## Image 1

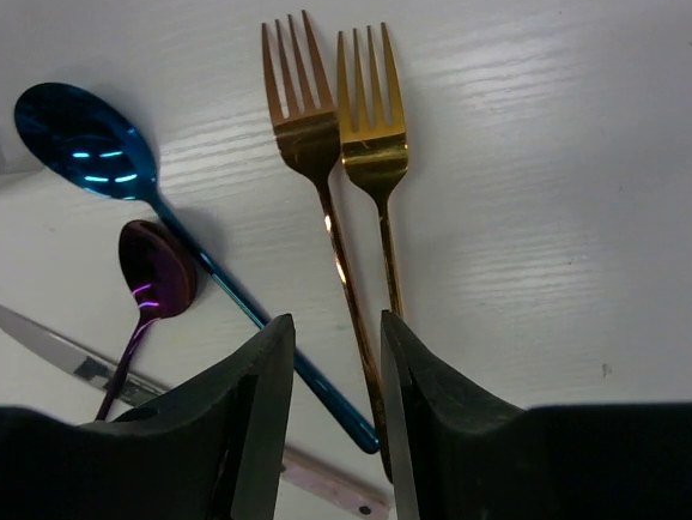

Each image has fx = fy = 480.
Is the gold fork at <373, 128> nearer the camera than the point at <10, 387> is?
yes
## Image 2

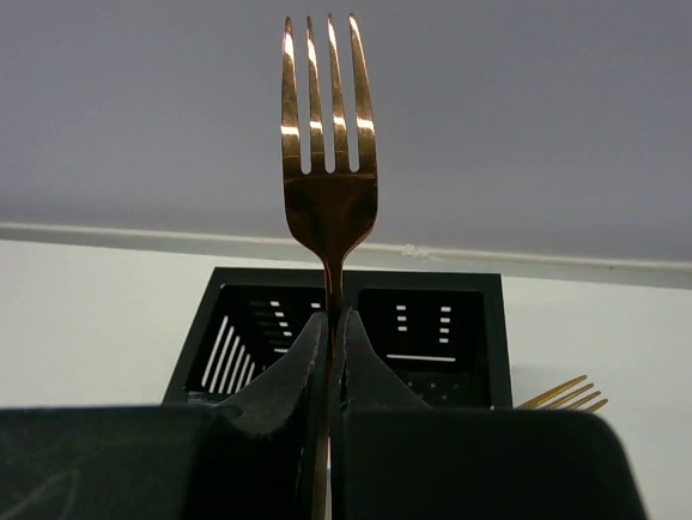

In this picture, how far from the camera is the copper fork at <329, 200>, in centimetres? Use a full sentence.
From the viewpoint of this photo, the copper fork at <329, 200> is 12.7 centimeters away.
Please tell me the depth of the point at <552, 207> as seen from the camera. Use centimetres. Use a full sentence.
As far as I can tell, the point at <552, 207> is 41.5 centimeters from the camera.
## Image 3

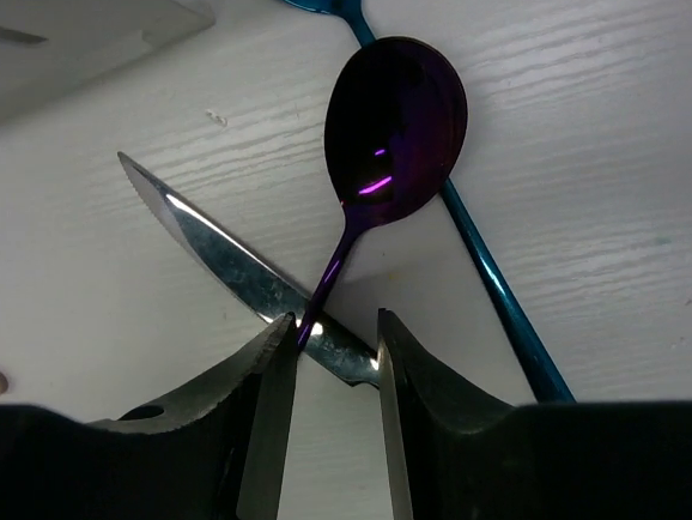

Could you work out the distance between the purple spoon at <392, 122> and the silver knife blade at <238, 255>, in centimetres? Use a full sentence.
distance from the purple spoon at <392, 122> to the silver knife blade at <238, 255> is roughly 7.0 centimeters
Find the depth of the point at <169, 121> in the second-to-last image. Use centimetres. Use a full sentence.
The point at <169, 121> in the second-to-last image sits 43.0 centimeters from the camera.
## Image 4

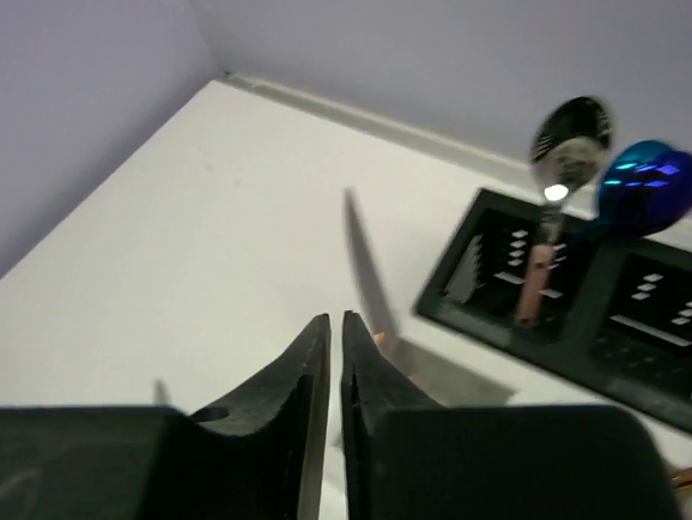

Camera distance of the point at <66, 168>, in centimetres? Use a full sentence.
The z-distance from the camera to the point at <66, 168> is 60.5 centimeters.
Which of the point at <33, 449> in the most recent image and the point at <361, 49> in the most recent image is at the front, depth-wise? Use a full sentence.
Of the point at <33, 449> in the most recent image and the point at <361, 49> in the most recent image, the one in front from the camera's view is the point at <33, 449> in the most recent image.
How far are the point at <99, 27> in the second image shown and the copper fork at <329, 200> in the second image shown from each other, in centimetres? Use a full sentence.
The distance separating the point at <99, 27> in the second image shown and the copper fork at <329, 200> in the second image shown is roughly 35.3 centimeters.
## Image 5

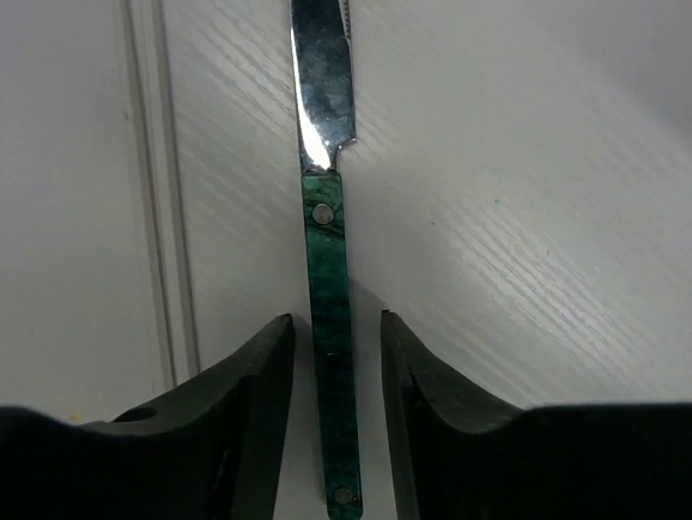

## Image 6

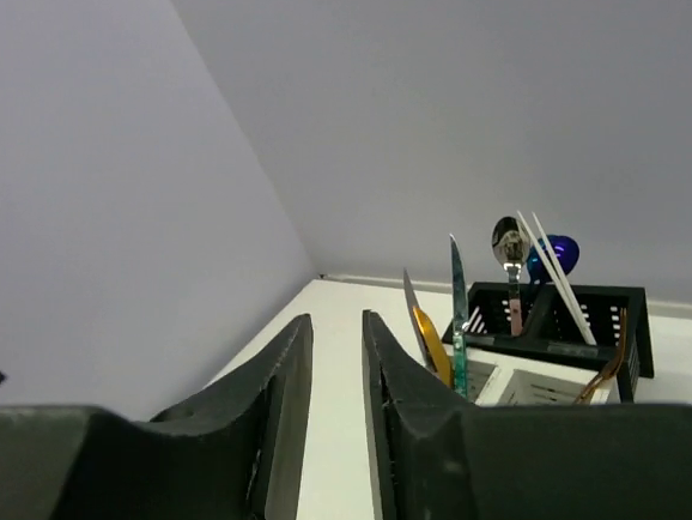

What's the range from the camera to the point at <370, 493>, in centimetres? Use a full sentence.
The point at <370, 493> appears at a camera distance of 54.0 centimeters.
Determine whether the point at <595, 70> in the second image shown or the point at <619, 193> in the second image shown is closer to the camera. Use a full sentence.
In the comparison between the point at <595, 70> in the second image shown and the point at <619, 193> in the second image shown, the closer to the camera is the point at <595, 70> in the second image shown.
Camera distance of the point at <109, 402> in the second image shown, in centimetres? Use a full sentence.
The distance between the lens and the point at <109, 402> in the second image shown is 40.6 centimeters.
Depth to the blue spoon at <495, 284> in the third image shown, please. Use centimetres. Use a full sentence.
Looking through the camera, the blue spoon at <495, 284> in the third image shown is about 14.9 centimeters away.
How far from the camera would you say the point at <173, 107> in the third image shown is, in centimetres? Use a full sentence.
The range from the camera to the point at <173, 107> in the third image shown is 15.2 centimeters.
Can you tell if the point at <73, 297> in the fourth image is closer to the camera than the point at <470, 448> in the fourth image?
no
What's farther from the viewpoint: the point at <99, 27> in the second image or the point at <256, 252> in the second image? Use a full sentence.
Comparing the point at <99, 27> in the second image with the point at <256, 252> in the second image, the object at greater depth is the point at <256, 252> in the second image.
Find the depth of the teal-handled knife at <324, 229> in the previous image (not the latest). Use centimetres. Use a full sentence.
The depth of the teal-handled knife at <324, 229> in the previous image (not the latest) is 14.4 centimeters.
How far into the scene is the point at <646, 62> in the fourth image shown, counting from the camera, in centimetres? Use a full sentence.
The distance between the lens and the point at <646, 62> in the fourth image shown is 35.1 centimeters.
